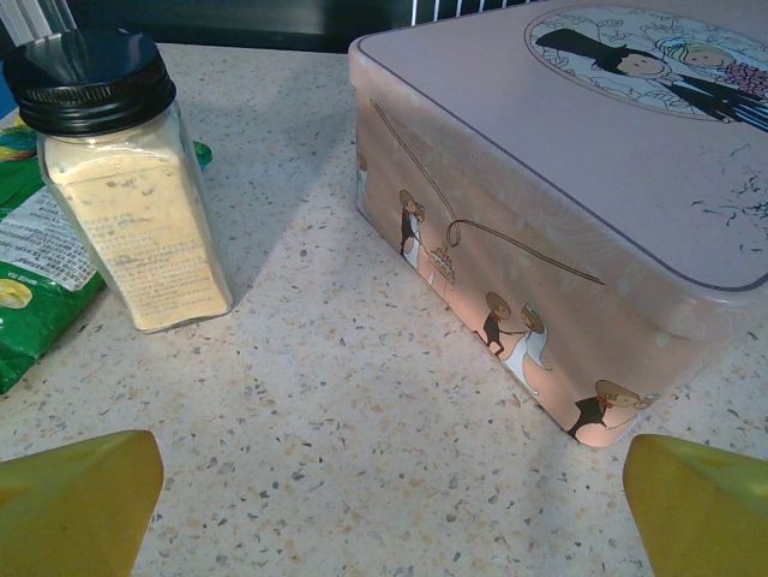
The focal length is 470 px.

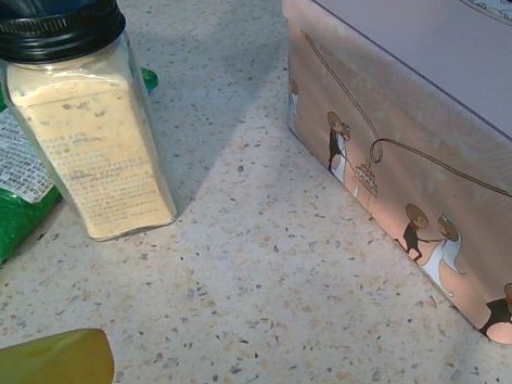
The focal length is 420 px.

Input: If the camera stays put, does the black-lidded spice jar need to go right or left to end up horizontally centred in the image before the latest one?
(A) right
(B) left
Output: A
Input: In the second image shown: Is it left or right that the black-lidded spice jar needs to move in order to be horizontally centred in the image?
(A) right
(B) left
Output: A
